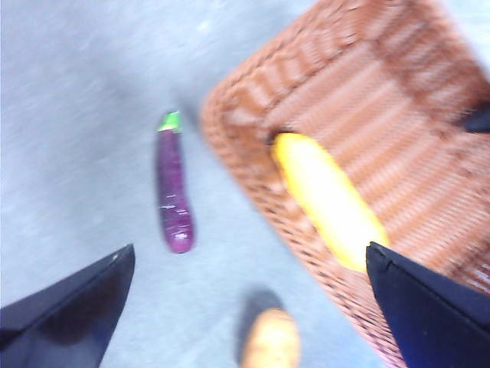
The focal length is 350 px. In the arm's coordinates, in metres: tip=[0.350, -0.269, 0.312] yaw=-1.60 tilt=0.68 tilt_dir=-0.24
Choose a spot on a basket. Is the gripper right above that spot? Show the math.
Basket: at (428, 114)
Spot straight below the gripper: (209, 281)
Error right in the image ≈ 0.221 m
Error up in the image ≈ 0.168 m
Image right, in the arm's axes = (cos(yaw), sin(yaw)) = (cos(-1.60), sin(-1.60)) = (-0.029, -1.000)
Image up, in the arm's axes = (-sin(yaw), cos(yaw)) = (1.000, -0.029)
Move = error right * image right + error up * image up = 0.221 * (-0.029, -1.000) + 0.168 * (1.000, -0.029) = (0.162, -0.226) m
Target = tip + move = (0.350, -0.269) + (0.162, -0.226) = (0.512, -0.495) m
Length of the move = sqrt(0.162^2 + (-0.226)^2) = 0.278 m
Lined up (within 0.02 m)? 0.278 >= 0.02, so no
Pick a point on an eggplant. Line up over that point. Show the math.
Eggplant: at (174, 203)
Spot straight below the gripper: (209, 281)
Error right in the image ≈ -0.043 m
Error up in the image ≈ 0.082 m
Image right, in the arm's axes = (cos(yaw), sin(yaw)) = (cos(-1.60), sin(-1.60)) = (-0.029, -1.000)
Image up, in the arm's axes = (-sin(yaw), cos(yaw)) = (1.000, -0.029)
Move = error right * image right + error up * image up = -0.043 * (-0.029, -1.000) + 0.082 * (1.000, -0.029) = (0.083, 0.041) m
Target = tip + move = (0.350, -0.269) + (0.083, 0.041) = (0.433, -0.228) m
Length of the move = sqrt(0.083^2 + 0.041^2) = 0.093 m
Lined up to begin with (within 0.02 m)? 0.093 >= 0.02, so no
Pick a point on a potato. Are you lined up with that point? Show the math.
Potato: at (271, 342)
Spot straight below the gripper: (209, 281)
Error right in the image ≈ 0.063 m
Error up in the image ≈ -0.062 m
Image right, in the arm's axes = (cos(yaw), sin(yaw)) = (cos(-1.60), sin(-1.60)) = (-0.029, -1.000)
Image up, in the arm's axes = (-sin(yaw), cos(yaw)) = (1.000, -0.029)
Move = error right * image right + error up * image up = 0.063 * (-0.029, -1.000) + (-0.062) * (1.000, -0.029) = (-0.064, -0.061) m
Target = tip + move = (0.350, -0.269) + (-0.064, -0.061) = (0.286, -0.330) m
Length of the move = sqrt((-0.064)^2 + (-0.061)^2) = 0.088 m
Lined up (within 0.02 m)? 0.088 >= 0.02, so no
